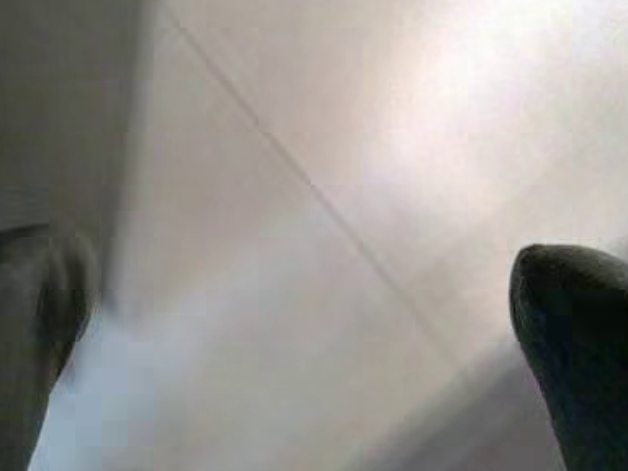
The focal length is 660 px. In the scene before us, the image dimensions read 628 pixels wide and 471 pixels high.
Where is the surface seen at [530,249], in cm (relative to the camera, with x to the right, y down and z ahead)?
(3.2, 0.2, 10.2)

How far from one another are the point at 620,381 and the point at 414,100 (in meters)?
0.665

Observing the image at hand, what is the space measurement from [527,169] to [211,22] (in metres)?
0.386

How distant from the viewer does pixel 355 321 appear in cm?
68.7

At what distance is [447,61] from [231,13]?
0.821ft

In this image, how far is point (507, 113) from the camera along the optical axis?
2.345 ft

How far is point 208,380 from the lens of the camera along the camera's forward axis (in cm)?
68.1

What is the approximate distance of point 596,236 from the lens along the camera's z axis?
0.697 metres

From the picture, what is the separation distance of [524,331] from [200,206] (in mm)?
629

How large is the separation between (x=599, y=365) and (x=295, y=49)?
0.694m

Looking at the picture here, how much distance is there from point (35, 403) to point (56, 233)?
2.4 centimetres

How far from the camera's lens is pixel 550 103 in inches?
28.17

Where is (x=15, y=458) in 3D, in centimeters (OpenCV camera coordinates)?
(-3.6, 2.7, 7.9)

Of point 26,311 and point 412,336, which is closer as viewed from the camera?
point 26,311

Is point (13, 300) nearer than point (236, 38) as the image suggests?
Yes

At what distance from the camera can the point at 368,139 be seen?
2.344ft

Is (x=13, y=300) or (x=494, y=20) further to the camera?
(x=494, y=20)

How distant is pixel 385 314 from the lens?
68.7 cm

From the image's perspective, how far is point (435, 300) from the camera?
27.04 inches

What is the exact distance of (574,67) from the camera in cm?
72.1

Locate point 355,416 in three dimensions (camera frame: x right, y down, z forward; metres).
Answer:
(0.040, 0.179, 0.675)
